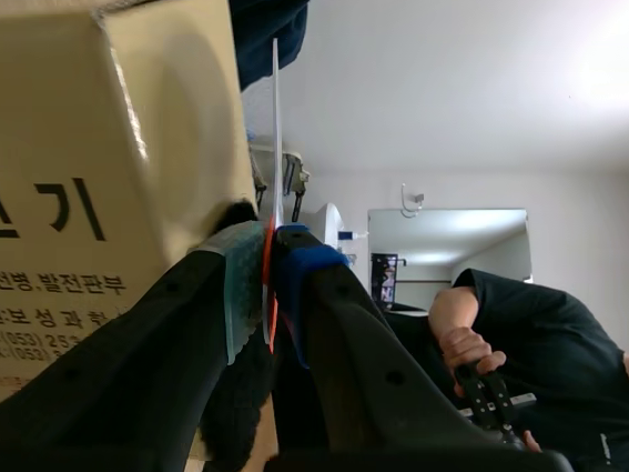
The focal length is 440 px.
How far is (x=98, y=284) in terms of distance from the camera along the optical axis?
0.447 feet

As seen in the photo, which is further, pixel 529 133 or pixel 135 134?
pixel 529 133

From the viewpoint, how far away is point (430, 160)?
7.531 ft

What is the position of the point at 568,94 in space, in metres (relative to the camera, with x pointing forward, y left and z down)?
(1.629, -0.966, -0.537)

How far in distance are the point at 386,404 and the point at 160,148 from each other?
9.5cm

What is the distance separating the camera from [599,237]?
2.329 metres

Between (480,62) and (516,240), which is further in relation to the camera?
(516,240)

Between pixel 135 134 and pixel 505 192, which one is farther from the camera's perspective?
pixel 505 192

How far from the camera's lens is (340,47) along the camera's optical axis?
141.6 cm

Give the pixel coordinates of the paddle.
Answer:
(277, 130)

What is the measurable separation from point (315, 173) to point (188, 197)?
246.1cm

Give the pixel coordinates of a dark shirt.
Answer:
(527,352)

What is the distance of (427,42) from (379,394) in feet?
4.938

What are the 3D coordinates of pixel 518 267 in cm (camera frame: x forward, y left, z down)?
(251.5, -118.2, 18.0)

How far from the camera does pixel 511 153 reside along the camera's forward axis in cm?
216.7

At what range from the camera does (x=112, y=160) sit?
0.365 feet

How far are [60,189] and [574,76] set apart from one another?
5.910 feet

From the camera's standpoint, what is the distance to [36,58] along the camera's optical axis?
9.8cm

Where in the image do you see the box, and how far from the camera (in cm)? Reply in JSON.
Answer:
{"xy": [62, 186], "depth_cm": 11.7}

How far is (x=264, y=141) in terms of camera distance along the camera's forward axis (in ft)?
6.787
